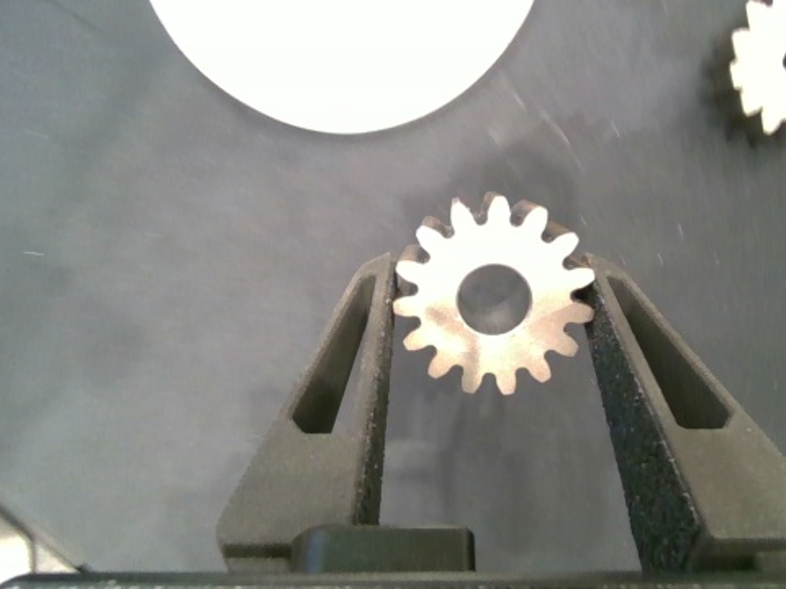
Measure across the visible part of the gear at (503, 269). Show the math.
Actual size ≈ 3.6 cm
Edges: (461, 365), (532, 205)
Apparent size = √((532 − 461)² + (365 − 205)²) = 175 px
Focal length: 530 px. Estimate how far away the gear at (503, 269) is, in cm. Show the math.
Distance = focal length × actual size / apparent size = 530 × 3.6 / 175 = 10.9 cm
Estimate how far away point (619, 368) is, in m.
0.093
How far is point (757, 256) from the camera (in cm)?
18.0
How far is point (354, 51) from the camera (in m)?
0.178
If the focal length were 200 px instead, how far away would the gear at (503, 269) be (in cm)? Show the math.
Distance = focal length × actual size / apparent size = 200 × 3.6 / 175 = 4.1 cm
